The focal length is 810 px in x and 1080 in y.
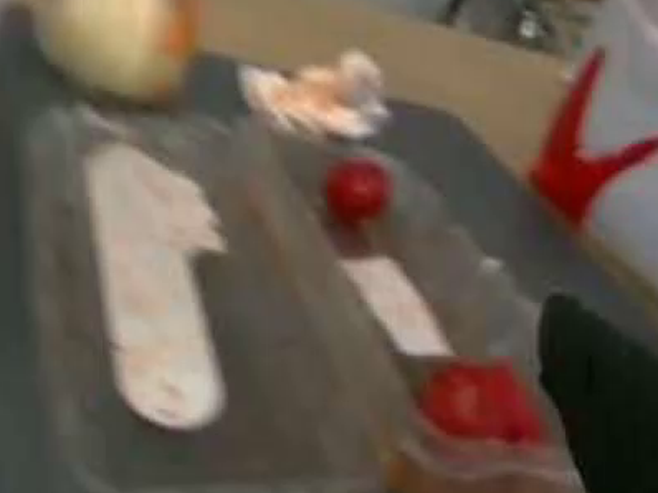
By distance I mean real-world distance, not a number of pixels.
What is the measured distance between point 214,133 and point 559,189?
260 millimetres

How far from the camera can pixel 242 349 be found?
30.8 centimetres

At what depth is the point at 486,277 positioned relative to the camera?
1.369 ft

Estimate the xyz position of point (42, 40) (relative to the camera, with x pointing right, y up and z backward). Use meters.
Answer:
(-0.157, 0.086, -0.427)

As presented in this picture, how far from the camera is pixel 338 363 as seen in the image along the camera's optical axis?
1.076 feet

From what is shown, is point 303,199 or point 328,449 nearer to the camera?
point 328,449

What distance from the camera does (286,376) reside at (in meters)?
0.31

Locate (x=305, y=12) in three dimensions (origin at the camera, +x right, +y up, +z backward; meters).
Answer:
(-0.026, 0.161, -0.763)

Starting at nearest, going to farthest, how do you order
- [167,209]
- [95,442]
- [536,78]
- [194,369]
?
[95,442] < [194,369] < [167,209] < [536,78]

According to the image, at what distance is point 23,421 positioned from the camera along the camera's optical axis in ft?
0.77

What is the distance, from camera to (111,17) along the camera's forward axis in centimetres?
41.9

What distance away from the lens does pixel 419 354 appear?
0.34 m

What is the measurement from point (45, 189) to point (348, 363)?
142mm

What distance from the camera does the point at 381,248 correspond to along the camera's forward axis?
405mm

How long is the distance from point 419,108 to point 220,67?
0.564 feet

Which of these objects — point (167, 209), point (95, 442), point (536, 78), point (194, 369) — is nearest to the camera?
point (95, 442)

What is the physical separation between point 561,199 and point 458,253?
0.18 metres

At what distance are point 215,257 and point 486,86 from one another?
1.605ft

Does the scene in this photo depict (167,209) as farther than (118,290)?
Yes

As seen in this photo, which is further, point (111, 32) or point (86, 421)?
point (111, 32)

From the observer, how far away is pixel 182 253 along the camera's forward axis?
33.8 centimetres

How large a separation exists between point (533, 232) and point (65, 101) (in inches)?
11.49

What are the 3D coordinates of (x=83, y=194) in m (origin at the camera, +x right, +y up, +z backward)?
(-0.109, 0.018, -0.347)
